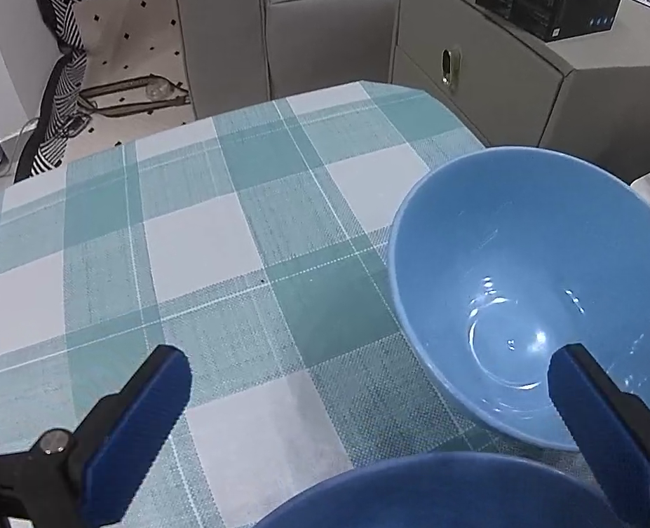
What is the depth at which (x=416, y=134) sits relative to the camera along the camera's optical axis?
1.182ft

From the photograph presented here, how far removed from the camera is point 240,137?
361 millimetres

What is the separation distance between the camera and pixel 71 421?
0.22m

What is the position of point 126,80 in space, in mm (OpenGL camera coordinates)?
(-684, 590, -1242)

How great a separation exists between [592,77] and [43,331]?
566 millimetres

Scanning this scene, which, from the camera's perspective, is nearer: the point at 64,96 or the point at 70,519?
the point at 70,519

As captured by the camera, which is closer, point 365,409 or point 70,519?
point 70,519

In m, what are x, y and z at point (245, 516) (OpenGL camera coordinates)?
(-0.044, -0.133, -0.196)

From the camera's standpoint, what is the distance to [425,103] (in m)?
0.39

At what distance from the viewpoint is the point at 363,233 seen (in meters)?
0.30

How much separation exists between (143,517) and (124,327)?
0.400ft

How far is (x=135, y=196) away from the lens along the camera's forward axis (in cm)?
32.5

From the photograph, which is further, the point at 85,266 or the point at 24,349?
the point at 85,266

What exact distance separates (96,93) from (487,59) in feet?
4.10

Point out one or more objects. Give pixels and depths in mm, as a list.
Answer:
- green-and-white checked table [95, 290]: 276 mm
- large light-blue bowl [543, 290]: 242 mm

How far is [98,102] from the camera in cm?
118.0

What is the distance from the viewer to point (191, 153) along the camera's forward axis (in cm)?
35.2
